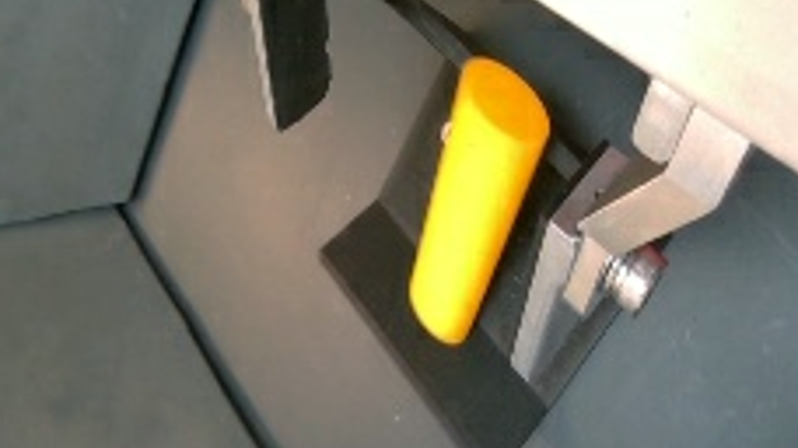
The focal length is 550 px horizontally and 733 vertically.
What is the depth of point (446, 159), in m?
0.204
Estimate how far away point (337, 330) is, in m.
0.321
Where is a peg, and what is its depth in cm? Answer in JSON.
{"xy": [477, 197], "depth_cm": 19.6}
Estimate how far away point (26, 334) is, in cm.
38.1
